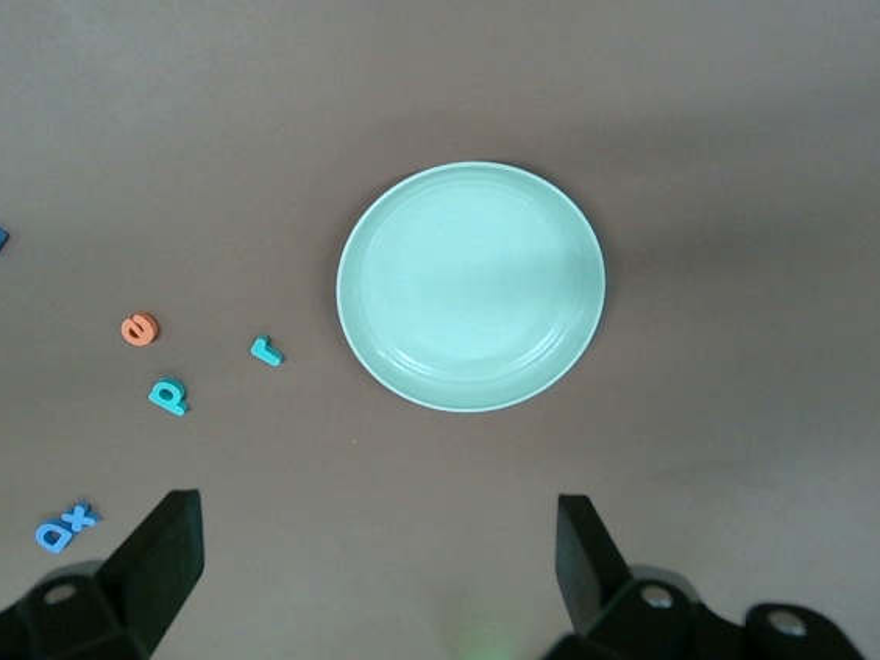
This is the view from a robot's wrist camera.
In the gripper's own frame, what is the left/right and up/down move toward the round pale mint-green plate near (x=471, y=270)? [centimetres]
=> 5.0 centimetres right, then 3.8 centimetres up
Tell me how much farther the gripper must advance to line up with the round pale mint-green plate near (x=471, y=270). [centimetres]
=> 30.6 centimetres
